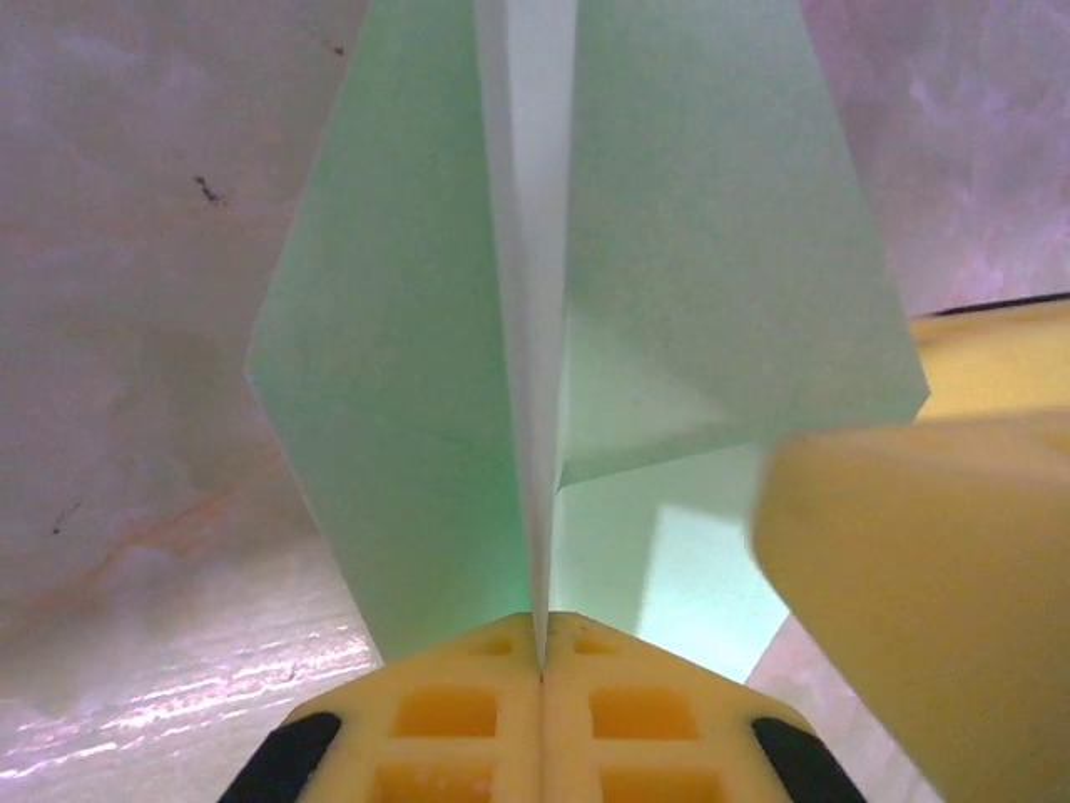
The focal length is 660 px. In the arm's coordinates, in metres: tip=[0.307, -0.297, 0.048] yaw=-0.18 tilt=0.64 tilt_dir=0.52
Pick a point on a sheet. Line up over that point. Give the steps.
Sheet: at (418, 368)
Where the gripper would land: (459, 543)
Offset right in the picture ~ -0.007 m
Offset up in the picture ~ 0.033 m
Picture right, in the arm's axes = (cos(yaw), sin(yaw)) = (cos(-0.18), sin(-0.18)) = (0.984, -0.179)
Picture up, in the arm's axes = (-sin(yaw), cos(yaw)) = (0.179, 0.984)
Move = offset right * picture right + offset up * picture up = -0.007 * (0.984, -0.179) + 0.033 * (0.179, 0.984) = (-0.001, 0.034) m
Target = tip + move = (0.307, -0.297) + (-0.001, 0.034) = (0.306, -0.263) m
Distance to move = sqrt((-0.001)**2 + 0.034**2) = 0.034 m
Lined up already (within 0.02 m)? 0.034 >= 0.02, so no
